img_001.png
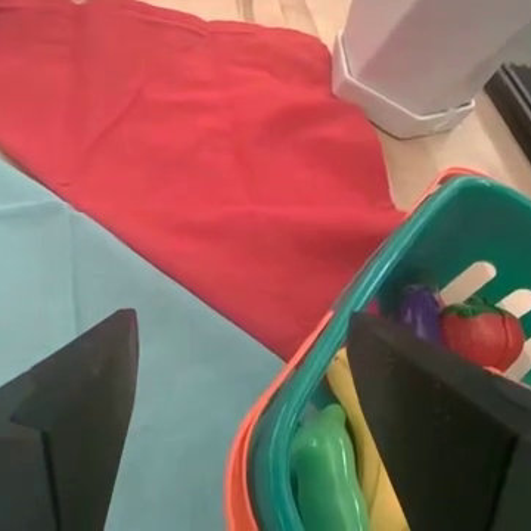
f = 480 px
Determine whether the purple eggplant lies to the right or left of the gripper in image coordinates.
right
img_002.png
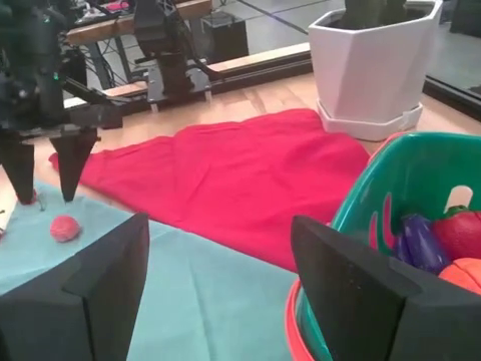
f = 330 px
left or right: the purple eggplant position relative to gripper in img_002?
right
